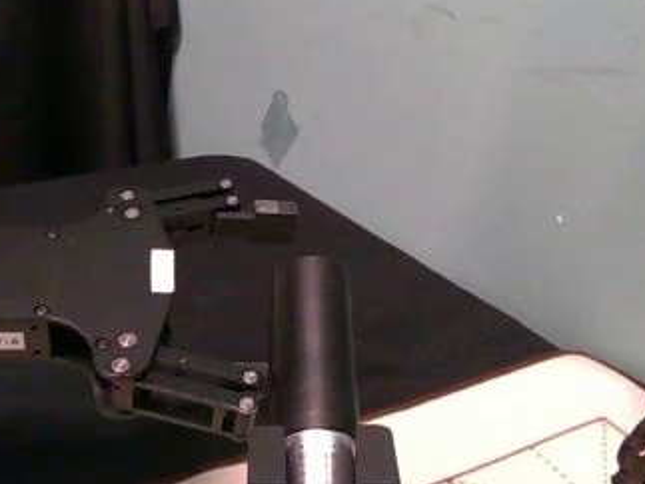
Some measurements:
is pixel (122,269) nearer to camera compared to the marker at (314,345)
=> No
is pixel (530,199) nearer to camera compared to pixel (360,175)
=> Yes
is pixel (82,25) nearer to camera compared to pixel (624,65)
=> No
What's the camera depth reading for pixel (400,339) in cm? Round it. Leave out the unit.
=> 48
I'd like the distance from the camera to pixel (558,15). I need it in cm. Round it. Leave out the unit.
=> 46
